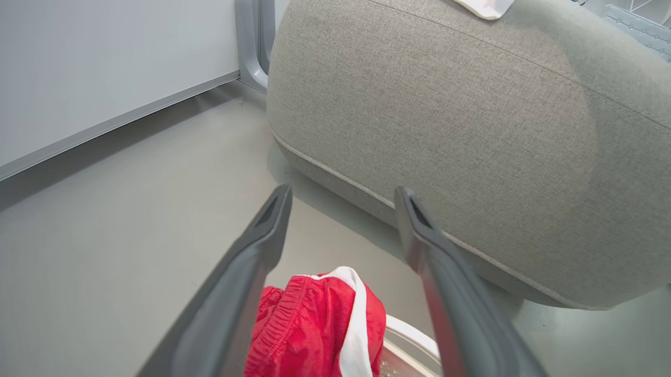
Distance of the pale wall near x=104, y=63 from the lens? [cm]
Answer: 36.0 centimetres from the camera.
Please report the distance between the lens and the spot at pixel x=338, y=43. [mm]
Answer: It's about 272 millimetres away.
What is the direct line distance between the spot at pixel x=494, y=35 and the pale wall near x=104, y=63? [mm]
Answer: Around 511 millimetres.
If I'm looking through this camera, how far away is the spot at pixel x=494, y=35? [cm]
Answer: Its depth is about 23.1 centimetres.
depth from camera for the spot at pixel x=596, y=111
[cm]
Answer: It's 21.1 centimetres away.
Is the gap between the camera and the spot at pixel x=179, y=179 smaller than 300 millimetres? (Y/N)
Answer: N
